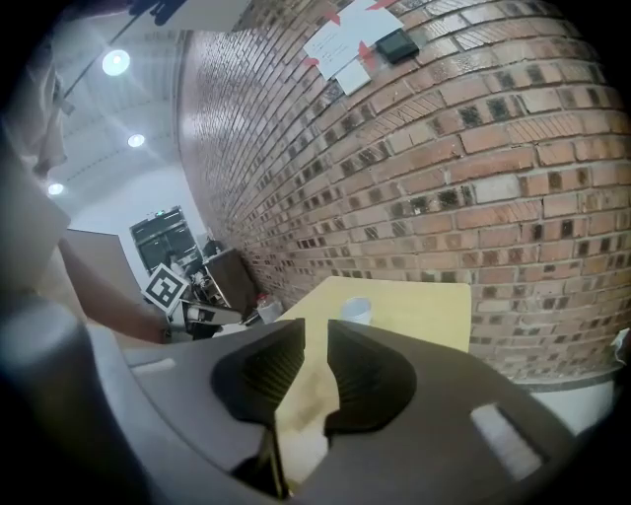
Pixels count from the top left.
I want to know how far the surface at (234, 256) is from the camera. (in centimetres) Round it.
175 centimetres or so.
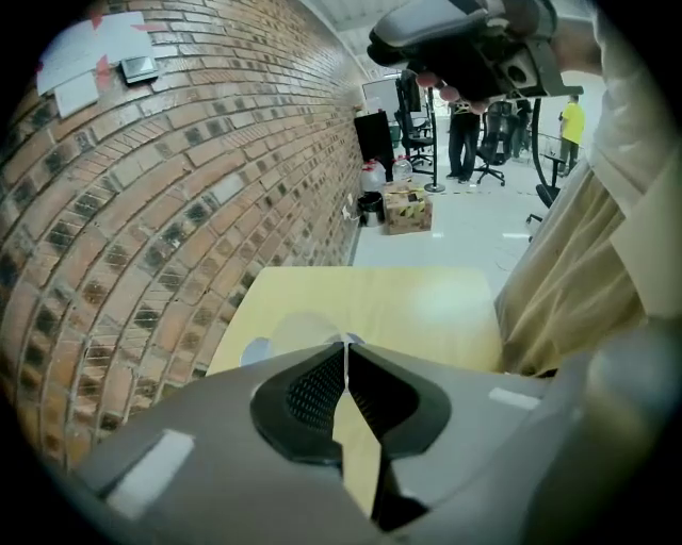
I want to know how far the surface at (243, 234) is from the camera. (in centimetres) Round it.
44 centimetres or so.
